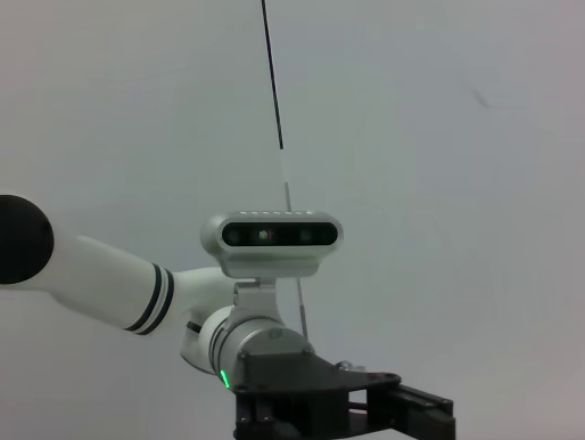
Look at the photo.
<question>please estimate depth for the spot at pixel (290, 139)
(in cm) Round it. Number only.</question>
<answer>82</answer>
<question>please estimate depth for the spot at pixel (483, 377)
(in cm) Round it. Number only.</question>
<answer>82</answer>
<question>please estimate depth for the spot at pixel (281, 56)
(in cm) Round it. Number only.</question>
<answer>82</answer>
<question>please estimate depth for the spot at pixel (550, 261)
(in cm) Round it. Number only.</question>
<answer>82</answer>
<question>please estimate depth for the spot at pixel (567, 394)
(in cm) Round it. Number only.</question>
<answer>82</answer>
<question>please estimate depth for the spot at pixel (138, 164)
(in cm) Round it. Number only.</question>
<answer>82</answer>
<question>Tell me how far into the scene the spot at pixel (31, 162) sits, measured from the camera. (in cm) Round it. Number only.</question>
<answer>81</answer>
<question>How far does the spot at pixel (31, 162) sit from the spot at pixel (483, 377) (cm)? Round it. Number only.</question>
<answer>59</answer>
